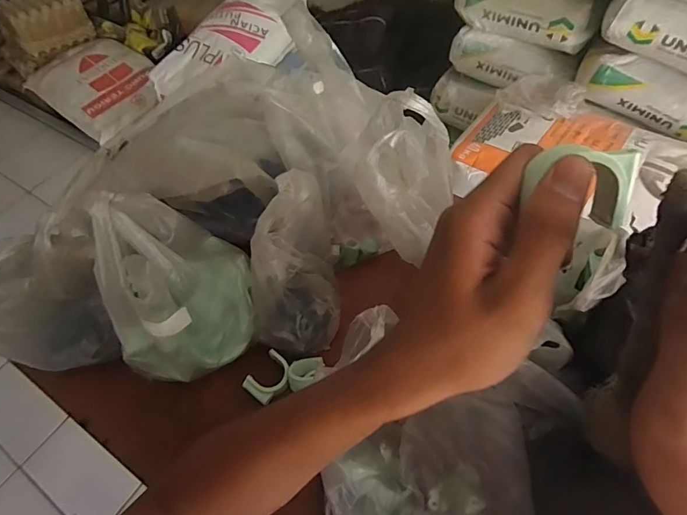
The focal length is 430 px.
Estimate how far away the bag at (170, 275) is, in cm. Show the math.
Edges: (149, 194), (150, 378)
Actual span ~ 16.8 cm
Apparent span = sqrt((150 - 149)**2 + (378 - 194)**2) = 184 px
Distance = focal length * actual span / apparent span = 430 * 16.8 / 184 = 39.3 cm
